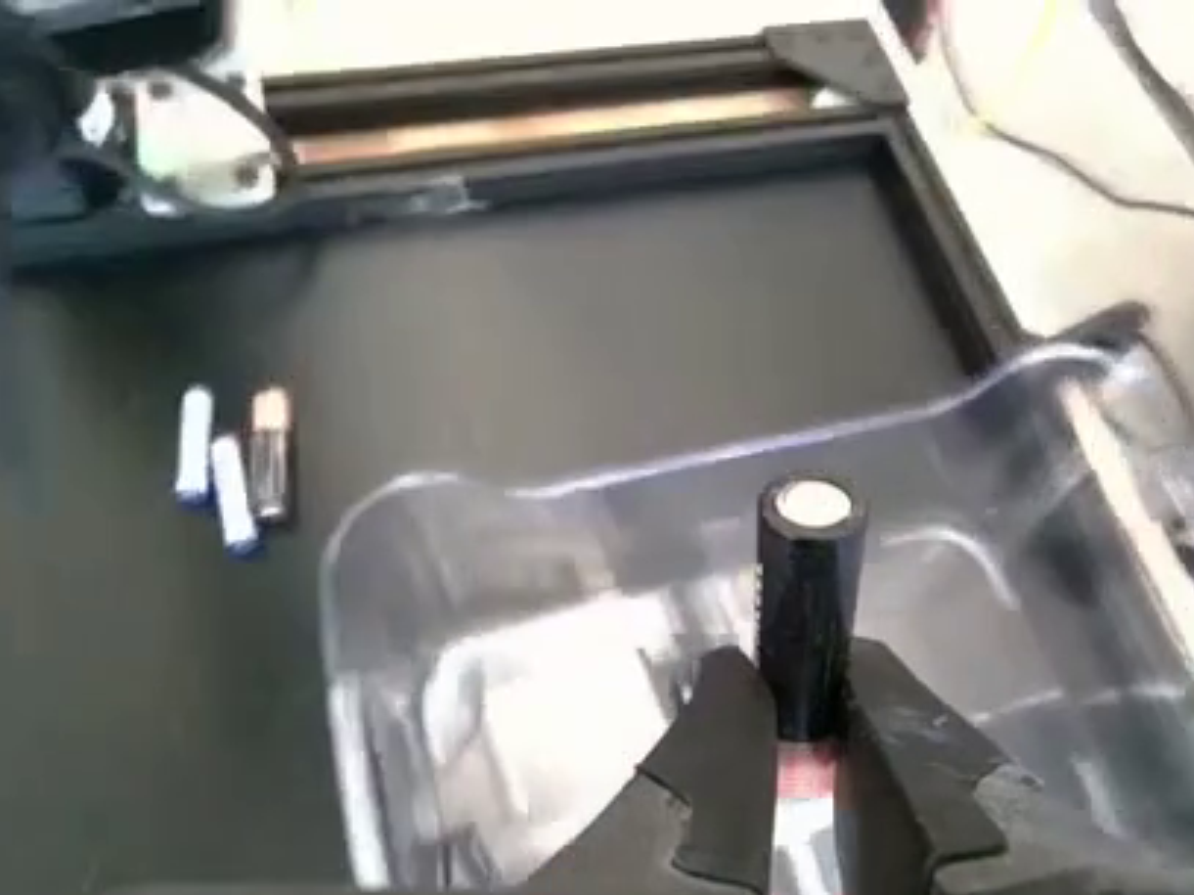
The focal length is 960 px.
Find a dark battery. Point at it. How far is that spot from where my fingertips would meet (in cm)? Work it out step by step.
Where the fingertips would meet: pixel (774, 697), depth: about 10.9 cm
Dark battery: pixel (808, 600), depth: about 9.1 cm
Ahead = object depth - fingertip depth = 9.1 - 10.9 = -1.8 cm
Right of the fingertips: about 0.1 cm
Down from the fingertips: about -1.2 cm
Total distance = sqrt(ahead^2 + right^2 + down^2) = sqrt((-1.8)^2 + 0.1^2 + (-1.2)^2) = 2.2 cm
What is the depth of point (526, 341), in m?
0.405
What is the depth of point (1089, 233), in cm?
166.3
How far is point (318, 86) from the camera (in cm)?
43.3
